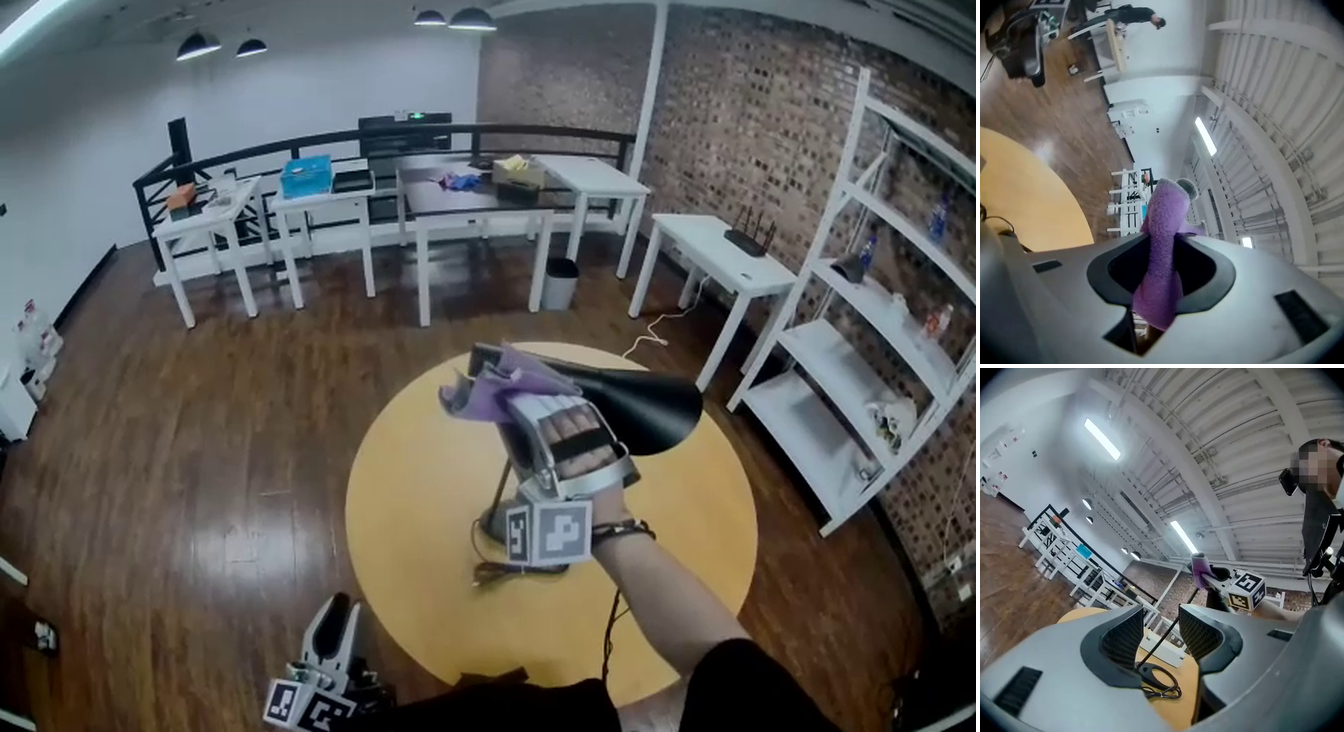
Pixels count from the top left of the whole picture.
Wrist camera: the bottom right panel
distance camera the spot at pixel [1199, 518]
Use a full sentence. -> The spot at pixel [1199, 518] has a depth from the camera of 2411 millimeters.
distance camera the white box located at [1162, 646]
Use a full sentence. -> The white box located at [1162, 646] has a depth from the camera of 452 millimeters.
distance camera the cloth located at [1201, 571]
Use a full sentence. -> The cloth located at [1201, 571] has a depth from the camera of 357 millimeters.
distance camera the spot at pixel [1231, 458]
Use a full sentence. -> The spot at pixel [1231, 458] has a depth from the camera of 1109 millimeters.
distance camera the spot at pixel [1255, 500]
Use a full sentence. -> The spot at pixel [1255, 500] has a depth from the camera of 1346 millimeters.
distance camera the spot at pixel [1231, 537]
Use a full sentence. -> The spot at pixel [1231, 537] has a depth from the camera of 2057 millimeters.
